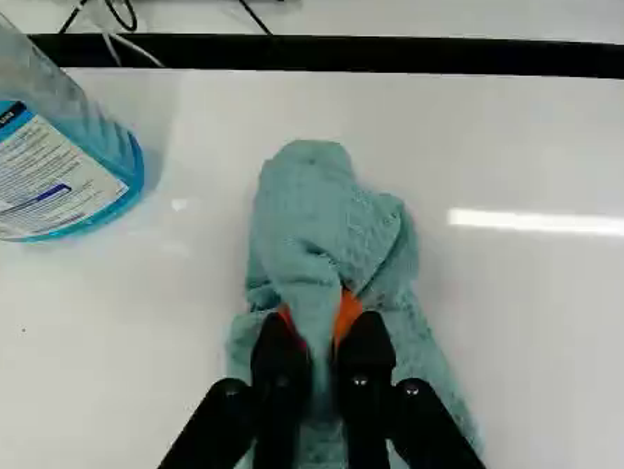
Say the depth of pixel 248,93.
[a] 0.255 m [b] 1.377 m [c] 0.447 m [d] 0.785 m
a
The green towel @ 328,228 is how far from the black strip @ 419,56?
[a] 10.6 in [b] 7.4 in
b
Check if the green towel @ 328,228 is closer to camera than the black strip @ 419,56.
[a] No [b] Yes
b
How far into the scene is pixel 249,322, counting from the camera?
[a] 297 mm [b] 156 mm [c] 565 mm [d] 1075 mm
b
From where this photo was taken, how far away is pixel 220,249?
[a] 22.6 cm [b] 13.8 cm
a
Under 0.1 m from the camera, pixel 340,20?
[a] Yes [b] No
b
